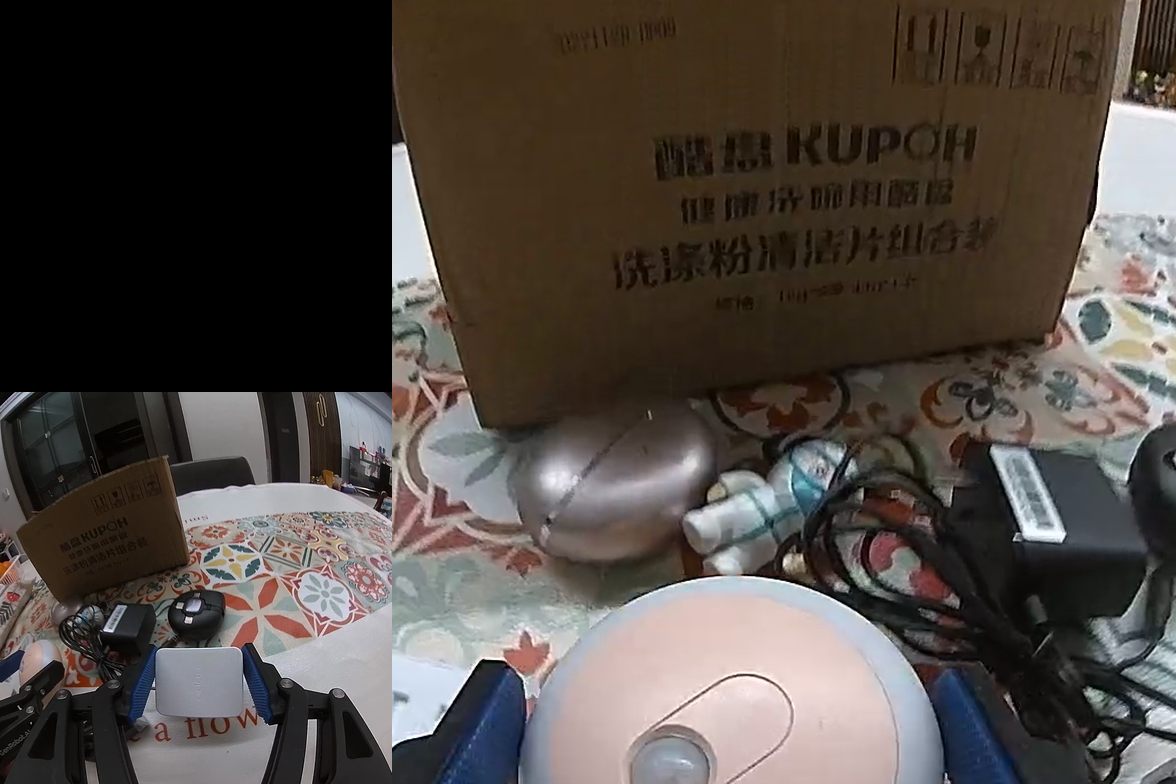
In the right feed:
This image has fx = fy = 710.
Tell me how wide the silver egg-shaped case at 617,483 is. [centimetres] Format: JSON
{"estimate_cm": 6}
depth check: the round pink-and-grey dome light at 732,762 vs the cardboard box at 761,183, which is farther
Format: JSON
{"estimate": "cardboard box"}
